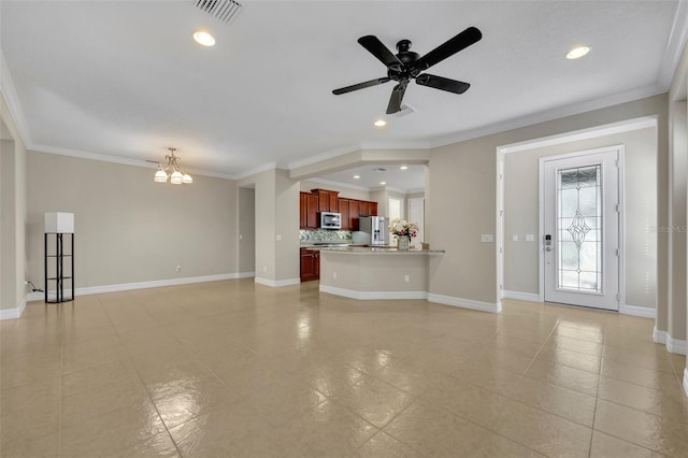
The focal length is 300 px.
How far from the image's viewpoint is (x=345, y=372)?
2545mm

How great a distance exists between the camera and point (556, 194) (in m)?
4.97

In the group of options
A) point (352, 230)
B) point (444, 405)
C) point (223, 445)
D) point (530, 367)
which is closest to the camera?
point (223, 445)

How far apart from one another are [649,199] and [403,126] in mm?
3594

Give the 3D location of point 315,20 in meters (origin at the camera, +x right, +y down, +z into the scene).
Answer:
(-0.21, -1.53, 2.19)

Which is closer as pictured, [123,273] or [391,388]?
[391,388]

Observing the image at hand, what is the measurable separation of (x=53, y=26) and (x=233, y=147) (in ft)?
10.3

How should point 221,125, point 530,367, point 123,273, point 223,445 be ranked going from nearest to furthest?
point 223,445, point 530,367, point 221,125, point 123,273

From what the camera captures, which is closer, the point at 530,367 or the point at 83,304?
the point at 530,367

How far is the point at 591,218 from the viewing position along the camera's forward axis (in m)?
4.65

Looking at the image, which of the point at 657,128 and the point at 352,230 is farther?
the point at 352,230

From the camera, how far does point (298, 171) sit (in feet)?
21.5

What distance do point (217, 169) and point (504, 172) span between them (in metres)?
6.24

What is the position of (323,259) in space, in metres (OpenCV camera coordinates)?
(-0.43, 0.63, 6.16)

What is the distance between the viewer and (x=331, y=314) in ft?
14.3

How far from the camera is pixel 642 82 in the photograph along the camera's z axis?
10.1ft

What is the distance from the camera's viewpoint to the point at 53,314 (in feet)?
14.1

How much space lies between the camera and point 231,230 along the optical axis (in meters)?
7.86

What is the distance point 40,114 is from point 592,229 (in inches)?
315

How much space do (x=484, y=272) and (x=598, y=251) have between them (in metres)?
1.81

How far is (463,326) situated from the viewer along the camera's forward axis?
3801 millimetres

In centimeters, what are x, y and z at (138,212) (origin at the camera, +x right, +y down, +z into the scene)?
(-436, -35, 630)

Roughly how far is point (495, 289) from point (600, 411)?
2.48 m
